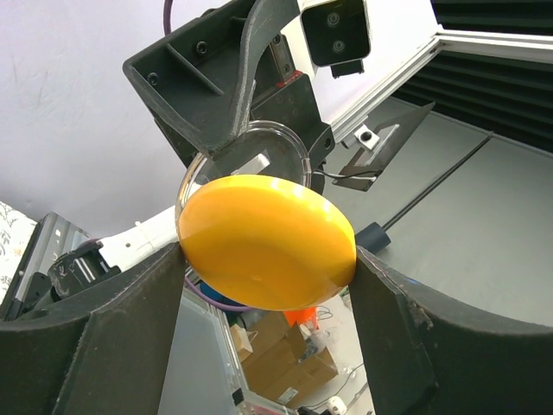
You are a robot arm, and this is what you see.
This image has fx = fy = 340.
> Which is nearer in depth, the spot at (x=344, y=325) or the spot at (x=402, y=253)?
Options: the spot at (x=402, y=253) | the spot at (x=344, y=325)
the spot at (x=344, y=325)
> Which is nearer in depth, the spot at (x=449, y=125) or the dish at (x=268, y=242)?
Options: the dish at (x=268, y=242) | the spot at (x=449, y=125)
the dish at (x=268, y=242)
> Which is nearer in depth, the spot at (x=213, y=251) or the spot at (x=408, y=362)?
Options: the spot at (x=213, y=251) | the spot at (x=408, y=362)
the spot at (x=408, y=362)
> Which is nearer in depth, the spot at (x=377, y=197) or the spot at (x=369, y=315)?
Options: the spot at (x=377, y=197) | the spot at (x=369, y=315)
the spot at (x=369, y=315)
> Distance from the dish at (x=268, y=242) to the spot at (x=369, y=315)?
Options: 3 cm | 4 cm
4 cm
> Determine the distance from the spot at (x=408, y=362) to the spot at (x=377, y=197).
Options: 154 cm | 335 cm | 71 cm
335 cm
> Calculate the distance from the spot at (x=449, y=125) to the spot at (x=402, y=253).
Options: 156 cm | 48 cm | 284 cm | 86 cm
156 cm
